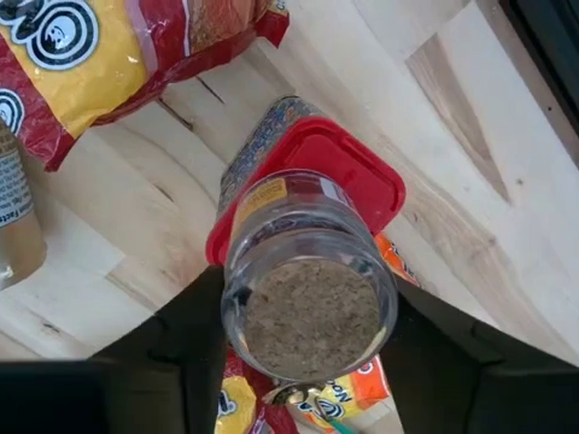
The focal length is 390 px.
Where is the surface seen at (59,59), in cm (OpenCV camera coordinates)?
(-7.0, -4.8, 11.4)

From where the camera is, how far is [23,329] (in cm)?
23.3

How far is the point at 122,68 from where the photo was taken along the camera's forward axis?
0.393 feet

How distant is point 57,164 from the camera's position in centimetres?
11.7

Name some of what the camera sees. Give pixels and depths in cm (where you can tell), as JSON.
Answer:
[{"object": "red lid", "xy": [345, 182]}, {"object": "spice jar", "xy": [302, 273], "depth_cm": 7.9}]

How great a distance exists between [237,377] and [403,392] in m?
0.151

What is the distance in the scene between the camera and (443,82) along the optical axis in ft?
0.659

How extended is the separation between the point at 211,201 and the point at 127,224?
0.050m

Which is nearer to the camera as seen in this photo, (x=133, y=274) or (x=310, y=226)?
(x=310, y=226)

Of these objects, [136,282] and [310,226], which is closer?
[310,226]

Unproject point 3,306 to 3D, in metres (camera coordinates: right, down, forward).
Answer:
(-0.174, 0.055, 0.226)

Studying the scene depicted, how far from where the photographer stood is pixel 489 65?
200 millimetres

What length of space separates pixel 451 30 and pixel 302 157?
0.121 metres

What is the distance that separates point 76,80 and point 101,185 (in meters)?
0.099

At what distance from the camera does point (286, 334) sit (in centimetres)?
8.2

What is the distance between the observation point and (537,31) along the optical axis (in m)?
0.187

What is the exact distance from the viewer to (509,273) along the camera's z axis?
9.84 inches
